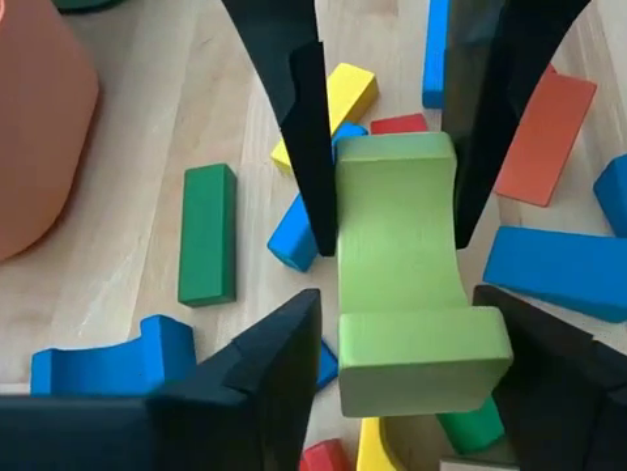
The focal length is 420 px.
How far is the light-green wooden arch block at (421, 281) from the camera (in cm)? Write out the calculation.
True size ≈ 6.4 cm
Endpoints: (416, 132), (427, 413)
Size in the image = √((427 − 416)² + (413 − 132)²) = 281 px
Distance = focal length × true size ÷ size in the image = 420 × 6.4 ÷ 281 = 9.6 cm
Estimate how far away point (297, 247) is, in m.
0.194
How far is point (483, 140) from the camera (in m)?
0.097
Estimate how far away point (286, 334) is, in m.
0.078
